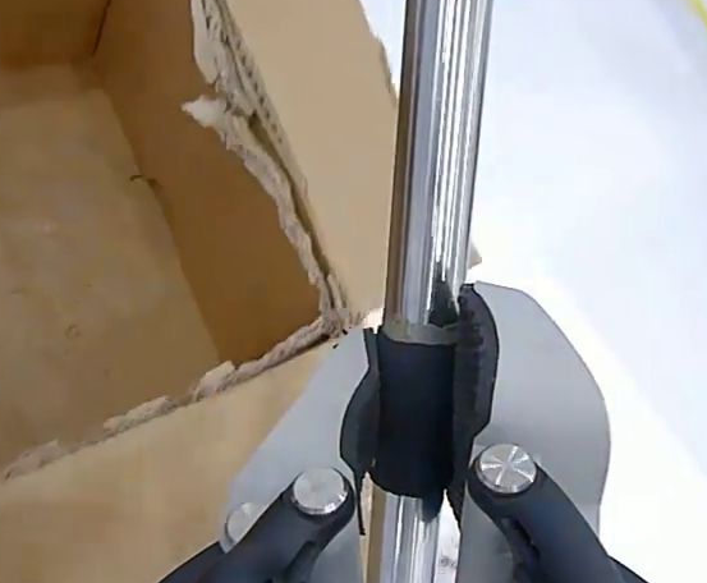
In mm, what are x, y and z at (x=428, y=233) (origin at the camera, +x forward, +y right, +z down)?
(114, 12, -10)

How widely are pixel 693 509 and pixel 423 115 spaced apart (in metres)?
0.659

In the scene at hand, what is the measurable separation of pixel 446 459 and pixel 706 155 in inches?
95.61

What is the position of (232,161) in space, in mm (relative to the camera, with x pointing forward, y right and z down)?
(319, -63, -62)

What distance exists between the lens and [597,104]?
71.94 inches

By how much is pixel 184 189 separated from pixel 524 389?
314mm

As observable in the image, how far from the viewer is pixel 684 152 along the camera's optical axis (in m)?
2.041

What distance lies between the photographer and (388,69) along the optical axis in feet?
1.236

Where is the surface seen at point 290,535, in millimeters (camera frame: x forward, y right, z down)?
(77, -9, 31)

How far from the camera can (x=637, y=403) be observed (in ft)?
1.967

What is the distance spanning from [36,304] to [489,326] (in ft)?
1.061

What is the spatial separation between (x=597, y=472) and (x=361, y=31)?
1.104ft

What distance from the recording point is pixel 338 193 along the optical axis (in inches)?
11.91

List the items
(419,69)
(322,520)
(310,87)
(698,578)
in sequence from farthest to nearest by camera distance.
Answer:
(698,578) > (310,87) > (419,69) > (322,520)

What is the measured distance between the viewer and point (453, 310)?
0.117 metres

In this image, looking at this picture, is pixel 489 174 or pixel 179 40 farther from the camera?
pixel 489 174

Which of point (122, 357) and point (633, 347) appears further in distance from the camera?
point (633, 347)

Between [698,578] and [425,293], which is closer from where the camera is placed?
[425,293]

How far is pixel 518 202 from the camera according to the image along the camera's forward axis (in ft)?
4.993

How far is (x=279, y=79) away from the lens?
298 millimetres

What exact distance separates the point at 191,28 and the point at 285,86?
0.054 metres

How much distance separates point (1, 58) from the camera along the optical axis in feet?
1.250

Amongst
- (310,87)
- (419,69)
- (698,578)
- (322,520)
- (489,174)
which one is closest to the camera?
(322,520)
